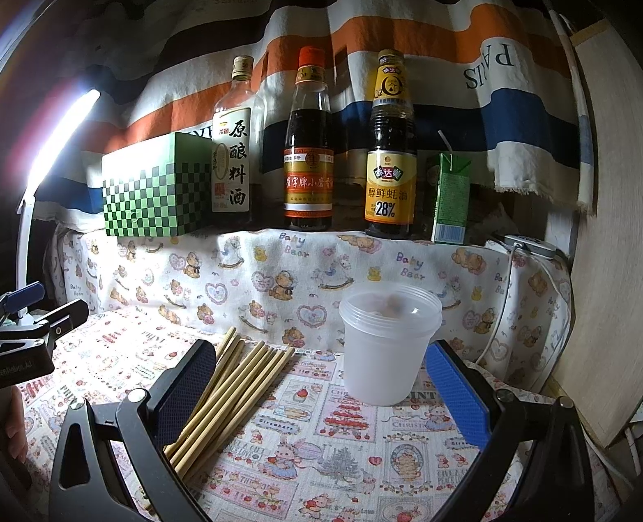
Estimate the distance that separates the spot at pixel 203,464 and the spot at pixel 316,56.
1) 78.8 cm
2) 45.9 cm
2)
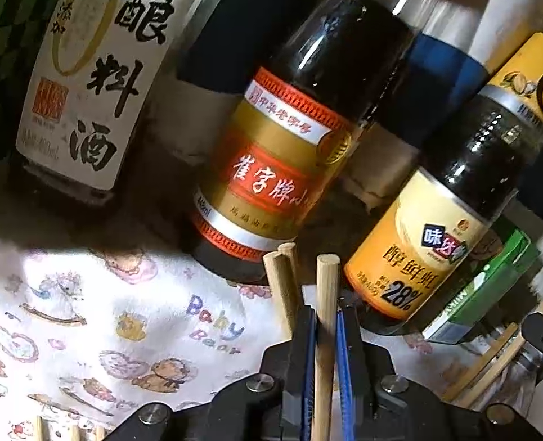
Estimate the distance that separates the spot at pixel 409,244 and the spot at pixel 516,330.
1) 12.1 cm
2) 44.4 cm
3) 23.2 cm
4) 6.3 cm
1)
